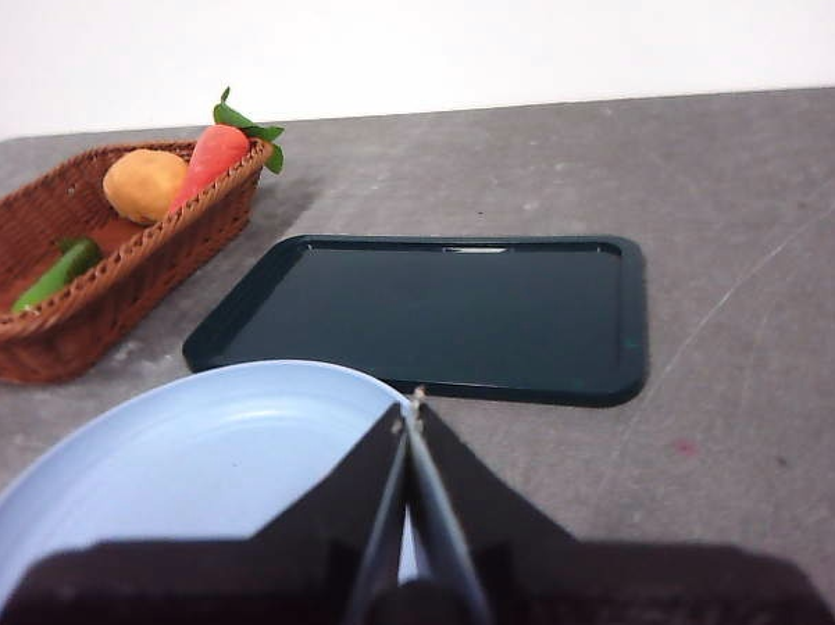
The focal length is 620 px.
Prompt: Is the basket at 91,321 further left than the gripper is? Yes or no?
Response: yes

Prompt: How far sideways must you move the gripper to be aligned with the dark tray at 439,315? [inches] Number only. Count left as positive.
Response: -0.8

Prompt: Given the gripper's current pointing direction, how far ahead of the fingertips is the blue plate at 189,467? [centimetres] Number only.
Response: 14.1

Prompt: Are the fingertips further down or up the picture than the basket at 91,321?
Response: down

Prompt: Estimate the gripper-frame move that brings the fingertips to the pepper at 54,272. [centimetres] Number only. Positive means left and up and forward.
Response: (22.9, -6.1, 27.3)

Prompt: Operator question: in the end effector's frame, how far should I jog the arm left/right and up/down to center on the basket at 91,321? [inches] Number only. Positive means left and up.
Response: (7.3, -2.9)

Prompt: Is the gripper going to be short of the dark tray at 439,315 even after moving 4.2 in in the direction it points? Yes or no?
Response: yes

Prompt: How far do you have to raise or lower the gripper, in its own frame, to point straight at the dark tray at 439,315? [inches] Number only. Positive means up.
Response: -2.9

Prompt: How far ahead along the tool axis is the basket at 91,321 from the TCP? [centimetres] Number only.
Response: 22.4

